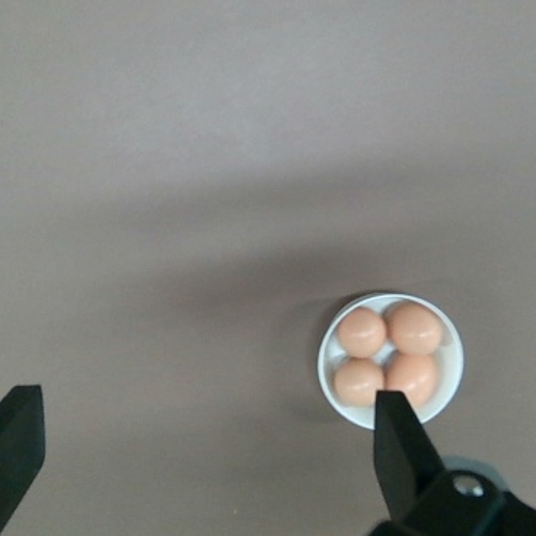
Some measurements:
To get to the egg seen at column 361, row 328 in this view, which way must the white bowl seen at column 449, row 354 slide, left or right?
left
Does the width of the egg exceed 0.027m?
yes
